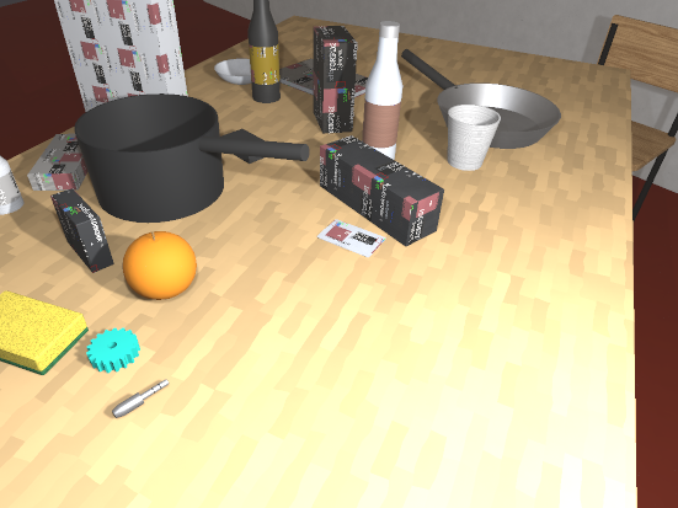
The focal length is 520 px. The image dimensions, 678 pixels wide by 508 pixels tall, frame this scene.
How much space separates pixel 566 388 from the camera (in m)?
0.557

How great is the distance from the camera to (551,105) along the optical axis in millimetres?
1053

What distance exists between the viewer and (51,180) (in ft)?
2.661

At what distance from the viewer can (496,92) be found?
1128 mm

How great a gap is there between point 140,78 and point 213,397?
587 mm

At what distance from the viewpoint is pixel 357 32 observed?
1537 mm

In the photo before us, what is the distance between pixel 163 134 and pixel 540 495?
75.9 centimetres

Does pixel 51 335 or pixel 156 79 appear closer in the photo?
pixel 51 335

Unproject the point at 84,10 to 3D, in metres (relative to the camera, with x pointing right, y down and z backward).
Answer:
(-0.402, -0.385, -0.833)

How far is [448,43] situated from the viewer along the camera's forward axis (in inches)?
58.49

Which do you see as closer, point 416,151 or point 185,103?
point 185,103

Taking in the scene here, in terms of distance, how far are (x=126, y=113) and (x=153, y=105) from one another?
0.044 meters

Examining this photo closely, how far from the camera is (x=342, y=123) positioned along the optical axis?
1007 millimetres

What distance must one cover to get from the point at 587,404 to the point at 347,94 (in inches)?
26.37

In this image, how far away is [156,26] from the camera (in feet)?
2.641

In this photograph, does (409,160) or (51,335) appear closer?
(51,335)

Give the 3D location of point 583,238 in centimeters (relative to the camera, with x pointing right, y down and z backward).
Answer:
(36.3, -2.4, -77.3)
